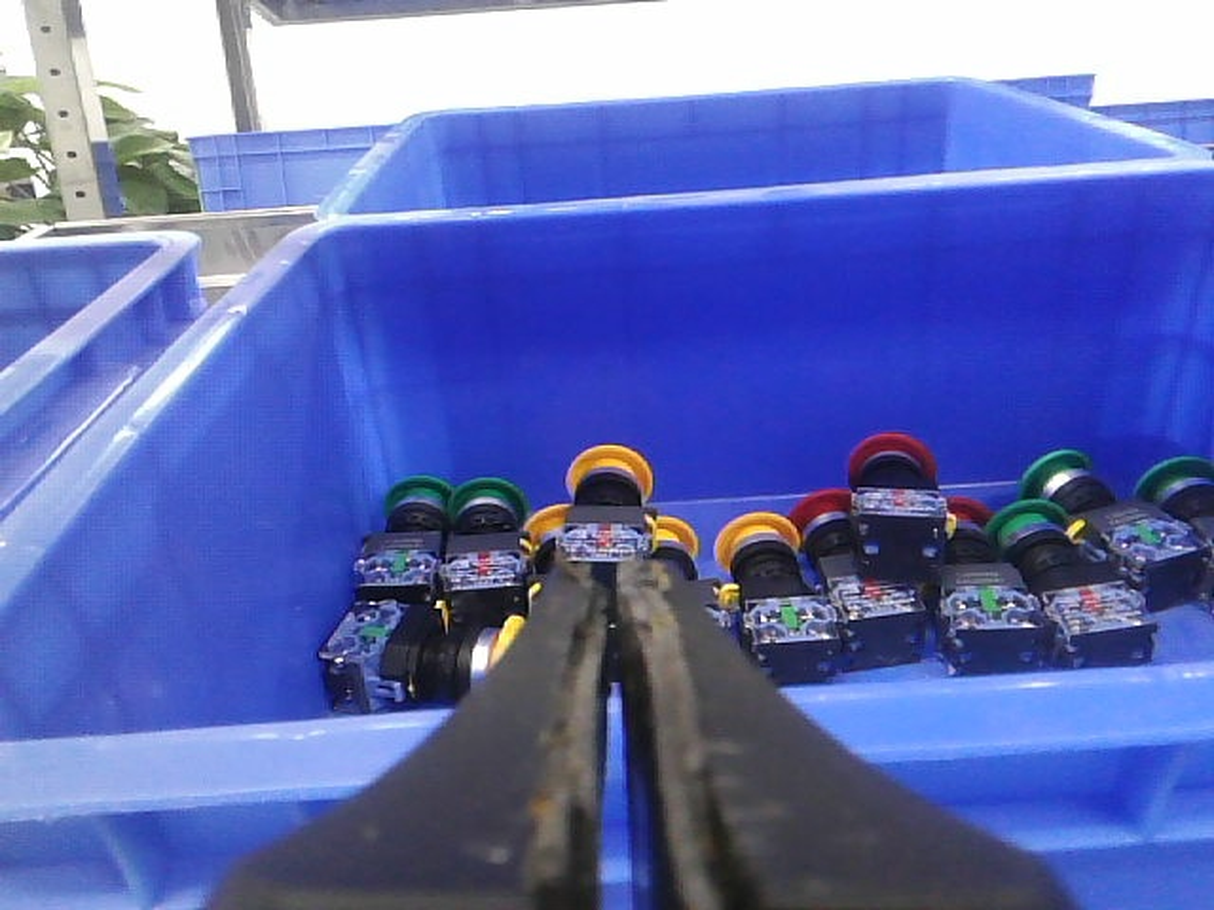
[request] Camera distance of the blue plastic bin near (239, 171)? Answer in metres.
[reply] 1.366 m
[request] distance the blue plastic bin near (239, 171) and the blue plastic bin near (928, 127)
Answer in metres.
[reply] 1.038 m
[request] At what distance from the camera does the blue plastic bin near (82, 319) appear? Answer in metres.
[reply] 0.324 m
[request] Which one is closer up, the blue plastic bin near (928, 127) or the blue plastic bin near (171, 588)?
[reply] The blue plastic bin near (171, 588)
